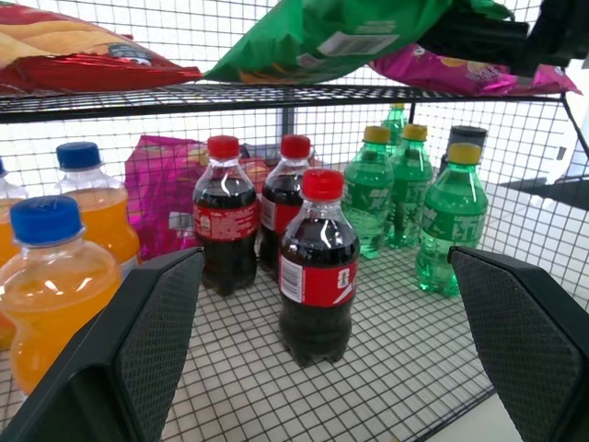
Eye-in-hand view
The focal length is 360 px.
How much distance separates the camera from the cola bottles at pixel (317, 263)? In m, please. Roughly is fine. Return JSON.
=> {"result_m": 0.26}
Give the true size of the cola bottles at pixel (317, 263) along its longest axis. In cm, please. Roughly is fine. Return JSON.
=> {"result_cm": 15}
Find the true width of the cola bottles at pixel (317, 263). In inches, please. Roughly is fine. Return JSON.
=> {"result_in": 2}
